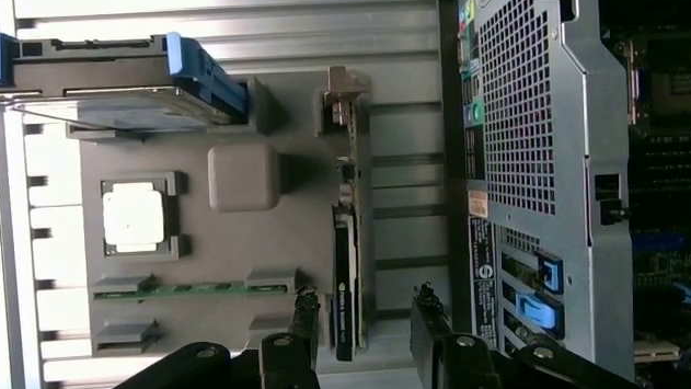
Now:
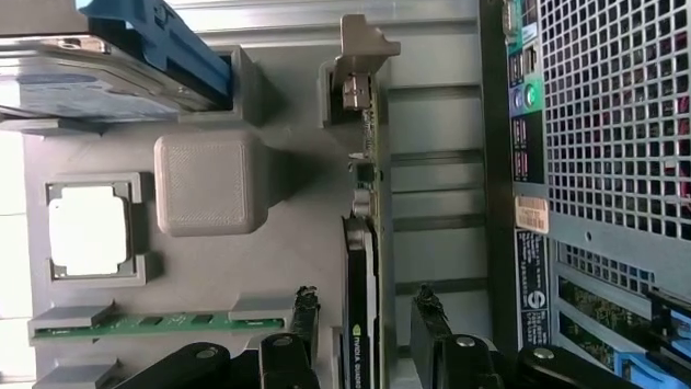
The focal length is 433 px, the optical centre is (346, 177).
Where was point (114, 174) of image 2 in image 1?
[153, 173]
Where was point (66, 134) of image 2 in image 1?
[115, 141]
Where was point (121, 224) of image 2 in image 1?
[159, 212]
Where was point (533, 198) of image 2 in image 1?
[479, 191]
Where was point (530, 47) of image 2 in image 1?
[475, 76]
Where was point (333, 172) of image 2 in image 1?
[325, 170]
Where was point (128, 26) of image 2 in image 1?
[194, 79]
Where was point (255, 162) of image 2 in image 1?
[273, 164]
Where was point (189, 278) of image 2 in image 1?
[212, 255]
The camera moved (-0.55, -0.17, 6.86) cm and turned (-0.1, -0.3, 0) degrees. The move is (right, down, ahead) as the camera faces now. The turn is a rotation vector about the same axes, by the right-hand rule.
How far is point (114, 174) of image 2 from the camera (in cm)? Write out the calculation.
In image 1: (153, 173)
Lens distortion: small
Without the rotation = (153, 173) rotated by (0.1, 0.3, 0) degrees = (156, 172)
Disparity in x = 156 − 114 = 42 px
Pixels from centre = 156 − 346 = -190 px
Depth = (focal length × move right − pixels from centre × move ahead) ÷ disparity = (433 × (-0.55) − (-190) × 6.86) ÷ 42 = (-238.15 − (-1303.4)) ÷ 42 = 1065.25 ÷ 42 = 25.4 cm
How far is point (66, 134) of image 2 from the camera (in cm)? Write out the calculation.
In image 1: (115, 141)
Lens distortion: small
Without the rotation = (115, 141) rotated by (0.1, 0.3, 0) degrees = (118, 140)
Disparity in x = 118 − 66 = 52 px
Pixels from centre = 118 − 346 = -228 px
Depth = (focal length × move right − pixels from centre × move ahead) ÷ disparity = (433 × (-0.55) − (-228) × 6.86) ÷ 52 = (-238.15 − (-1564.08)) ÷ 52 = 1325.93 ÷ 52 = 25.5 cm
